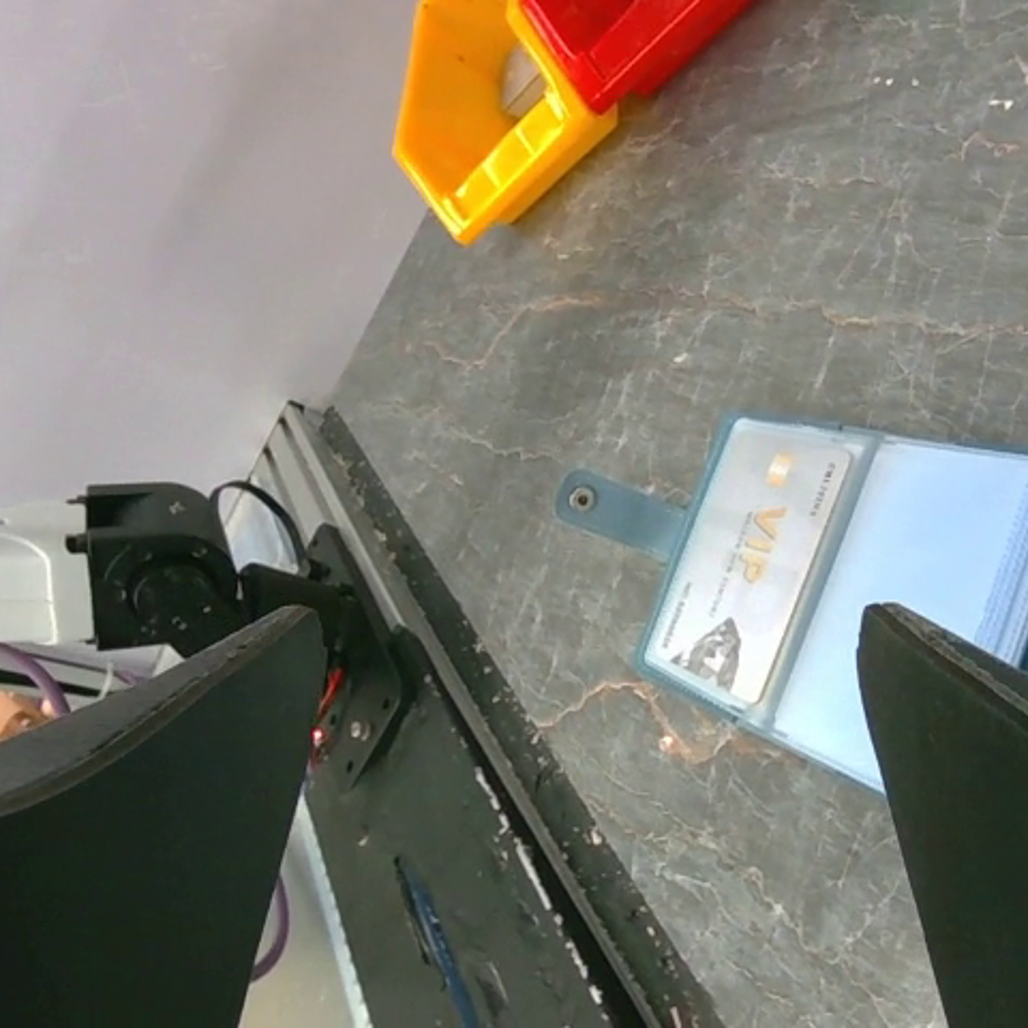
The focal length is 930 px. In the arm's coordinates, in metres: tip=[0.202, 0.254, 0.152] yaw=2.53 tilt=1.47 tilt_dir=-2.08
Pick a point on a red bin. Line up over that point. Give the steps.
Red bin: at (624, 58)
Where the gripper would land: (1006, 783)
Gap right in the picture ≈ -0.084 m
Gap up in the picture ≈ 0.357 m
Picture right, in the arm's axes = (cos(yaw), sin(yaw)) = (cos(2.53), sin(2.53)) = (-0.819, 0.574)
Picture up, in the arm's axes = (-sin(yaw), cos(yaw)) = (-0.574, -0.819)
Move = gap right × picture right + gap up × picture up = -0.084 × (-0.819, 0.574) + 0.357 × (-0.574, -0.819) = (-0.136, -0.341) m
New position = tip + move = (0.202, 0.254) + (-0.136, -0.341) = (0.066, -0.087) m
Distance to move = √((-0.136)² + (-0.341)²) = 0.367 m
Already lined up (within 0.02 m)? 0.367 ≥ 0.02, so no
